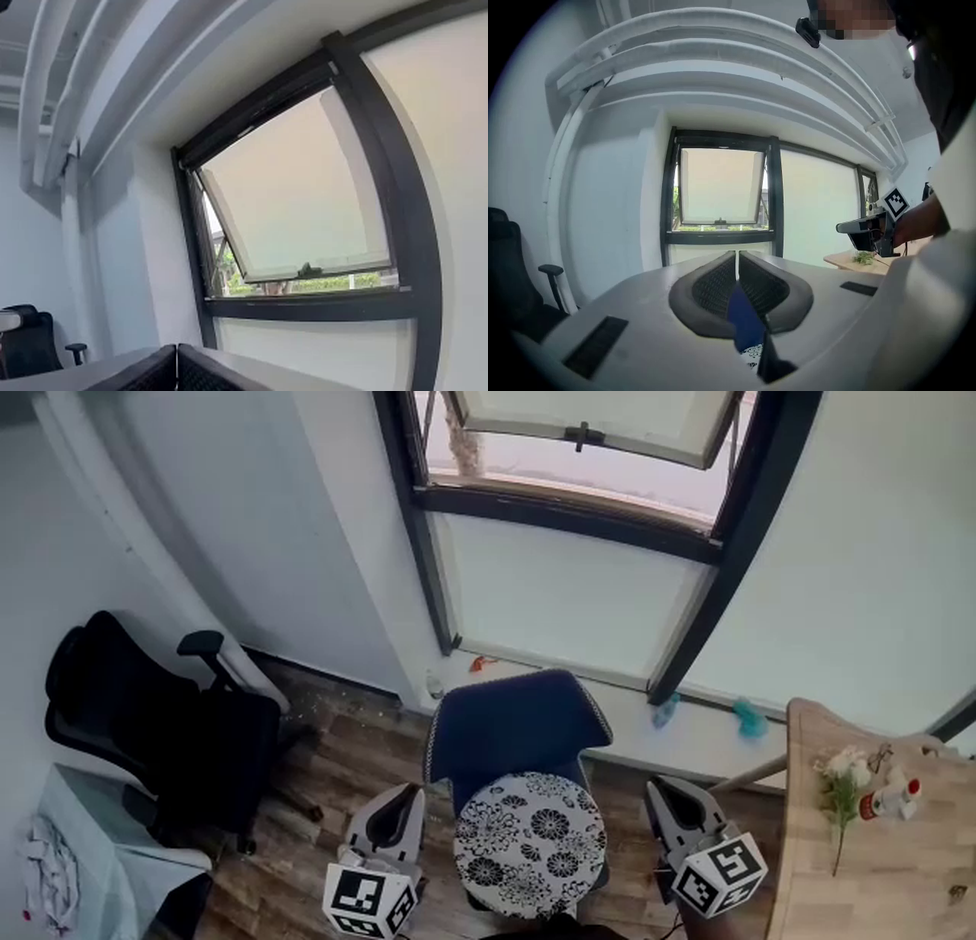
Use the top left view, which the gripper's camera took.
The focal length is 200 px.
[request] For this image, determine the depth of point (189,169).
[reply] Point (189,169) is at a depth of 1.029 metres.
[request] Work out how far point (183,290) is from the camera's viewpoint.
[reply] The depth at point (183,290) is 0.819 metres.
[request] Give the depth of point (133,277) relative to the camera.
[reply] The depth at point (133,277) is 0.763 metres.
[request] From where this photo was taken, how far away is point (140,204)?
[reply] Point (140,204) appears at a camera distance of 0.783 metres.
[request] From where this photo was taken, how far away is point (163,153)?
[reply] Judging by eye, point (163,153) is 0.983 metres from the camera.
